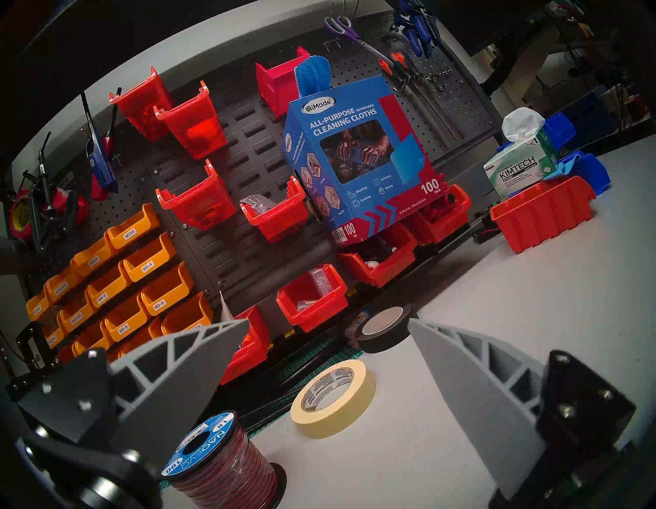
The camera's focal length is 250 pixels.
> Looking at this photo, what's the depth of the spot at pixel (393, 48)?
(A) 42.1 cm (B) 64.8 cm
B
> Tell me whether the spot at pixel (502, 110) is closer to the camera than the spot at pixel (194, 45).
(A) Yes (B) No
B
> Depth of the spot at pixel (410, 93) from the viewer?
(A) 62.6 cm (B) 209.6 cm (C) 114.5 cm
A
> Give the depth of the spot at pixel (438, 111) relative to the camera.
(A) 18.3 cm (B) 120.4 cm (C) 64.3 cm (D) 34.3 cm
C
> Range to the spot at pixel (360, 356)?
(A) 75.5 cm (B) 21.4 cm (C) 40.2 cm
C
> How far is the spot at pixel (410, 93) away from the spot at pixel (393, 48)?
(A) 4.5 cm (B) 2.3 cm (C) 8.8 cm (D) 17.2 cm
D
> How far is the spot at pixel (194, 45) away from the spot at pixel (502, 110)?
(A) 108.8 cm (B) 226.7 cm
A
